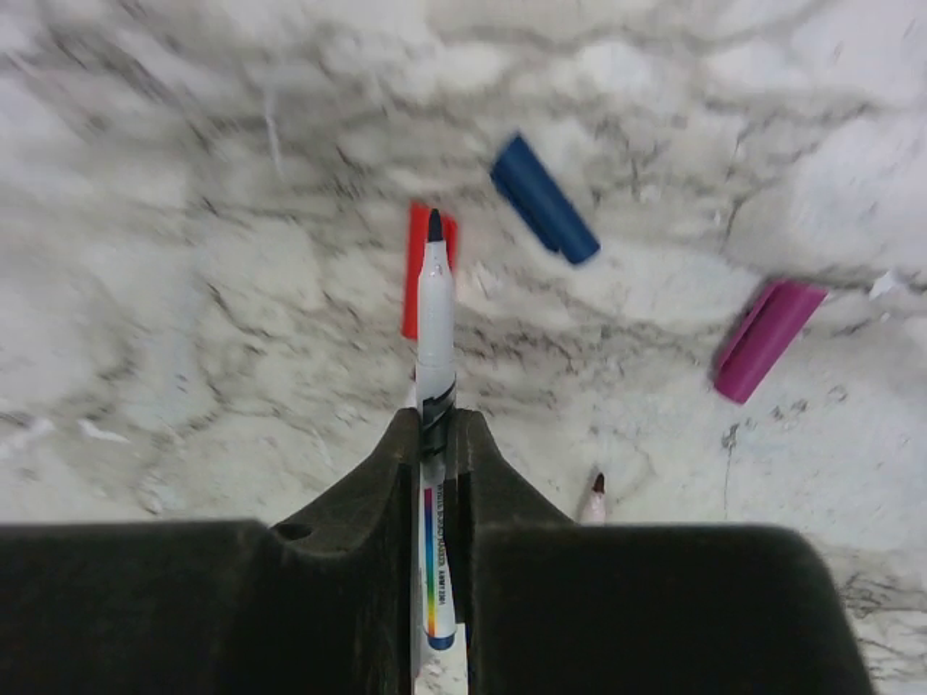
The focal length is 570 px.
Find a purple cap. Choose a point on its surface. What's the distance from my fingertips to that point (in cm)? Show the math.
Where the fingertips would meet: at (440, 420), depth ≈ 14.9 cm
Purple cap: at (787, 303), depth ≈ 16.7 cm
Ahead = object depth - fingertip depth = 16.7 - 14.9 = 1.8 cm
Right of the fingertips ≈ 10.2 cm
Down from the fingertips ≈ -3.2 cm
Distance = sqrt(ahead^2 + right^2 + down^2) = sqrt(1.8^2 + 10.2^2 + (-3.2)^2) = 10.8 cm
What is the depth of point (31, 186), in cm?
18.5
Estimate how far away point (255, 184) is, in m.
0.18
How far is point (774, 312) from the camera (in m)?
0.17
